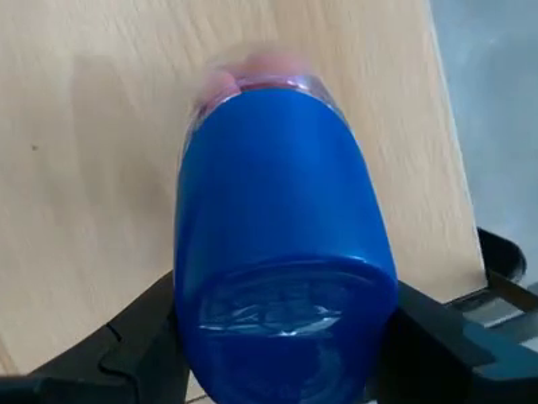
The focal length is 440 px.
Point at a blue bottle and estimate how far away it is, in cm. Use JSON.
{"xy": [287, 275], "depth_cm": 7.2}
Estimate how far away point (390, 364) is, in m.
0.081
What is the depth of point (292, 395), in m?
0.084
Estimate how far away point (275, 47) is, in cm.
15.5
